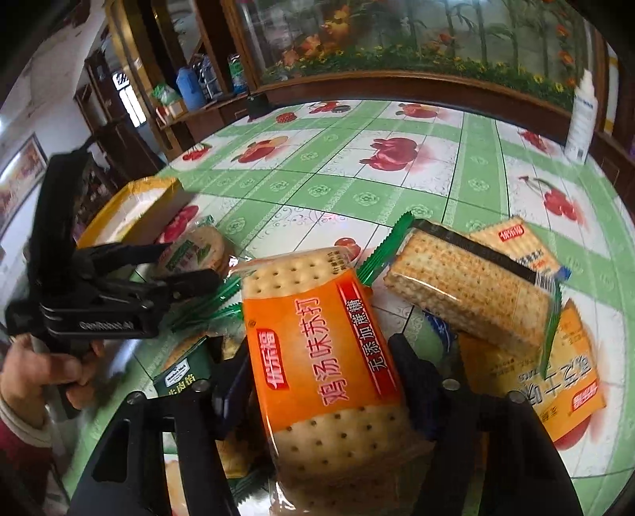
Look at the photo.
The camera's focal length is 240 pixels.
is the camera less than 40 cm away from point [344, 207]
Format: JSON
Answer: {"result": true}
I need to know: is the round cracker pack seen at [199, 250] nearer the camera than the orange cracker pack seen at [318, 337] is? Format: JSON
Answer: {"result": false}
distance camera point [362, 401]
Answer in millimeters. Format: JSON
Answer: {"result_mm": 77}
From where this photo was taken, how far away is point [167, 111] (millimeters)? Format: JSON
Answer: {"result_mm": 1286}
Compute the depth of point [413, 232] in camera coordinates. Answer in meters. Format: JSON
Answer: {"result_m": 0.119}
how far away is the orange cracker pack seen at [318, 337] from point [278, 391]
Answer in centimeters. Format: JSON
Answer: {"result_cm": 2.6}
